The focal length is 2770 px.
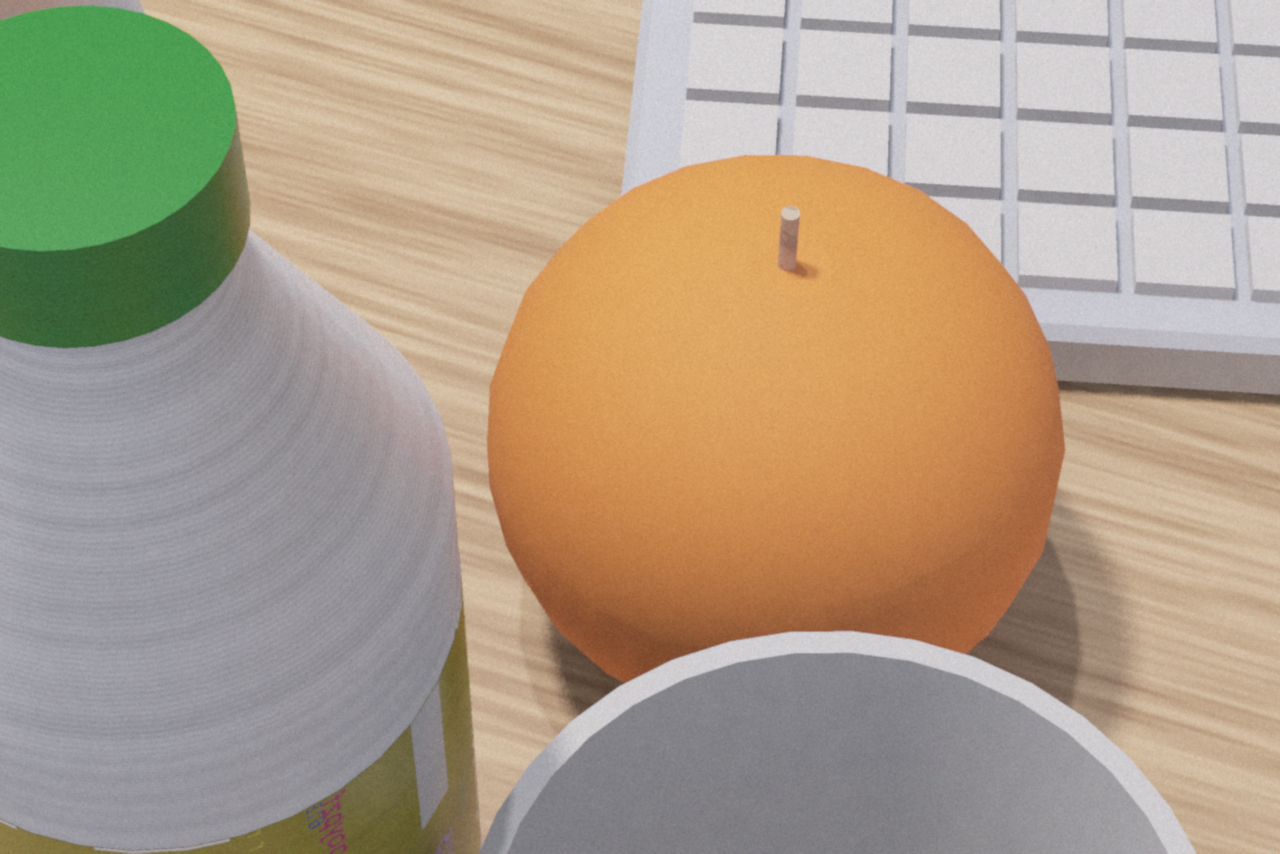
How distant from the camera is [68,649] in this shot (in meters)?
0.26

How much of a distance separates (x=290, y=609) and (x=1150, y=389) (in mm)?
226

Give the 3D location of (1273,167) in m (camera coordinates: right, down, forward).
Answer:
(0.107, -0.044, 0.467)

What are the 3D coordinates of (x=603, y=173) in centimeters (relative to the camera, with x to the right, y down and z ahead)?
(-0.6, -4.5, 48.8)

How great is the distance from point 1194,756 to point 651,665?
90 millimetres

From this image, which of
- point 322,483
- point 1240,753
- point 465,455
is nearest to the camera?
point 322,483

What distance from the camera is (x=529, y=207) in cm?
48.3

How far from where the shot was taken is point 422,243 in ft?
1.57

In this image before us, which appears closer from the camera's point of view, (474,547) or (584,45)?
(474,547)

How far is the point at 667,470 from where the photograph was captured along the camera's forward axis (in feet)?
1.20

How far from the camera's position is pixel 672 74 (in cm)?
48.4

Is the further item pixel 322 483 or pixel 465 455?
pixel 465 455

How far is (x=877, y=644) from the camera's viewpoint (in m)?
0.33

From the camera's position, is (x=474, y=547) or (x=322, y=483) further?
(x=474, y=547)

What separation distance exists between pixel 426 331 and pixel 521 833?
164mm

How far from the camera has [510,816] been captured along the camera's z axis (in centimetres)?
31.5

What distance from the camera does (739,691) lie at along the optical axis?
1.088ft

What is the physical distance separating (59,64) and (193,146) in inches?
0.65

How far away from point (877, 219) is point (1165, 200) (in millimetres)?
99

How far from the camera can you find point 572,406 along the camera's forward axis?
1.228ft

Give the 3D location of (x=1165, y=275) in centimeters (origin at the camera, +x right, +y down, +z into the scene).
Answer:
(8.6, -2.5, 45.2)

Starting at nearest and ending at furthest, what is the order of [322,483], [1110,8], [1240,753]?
[322,483]
[1240,753]
[1110,8]
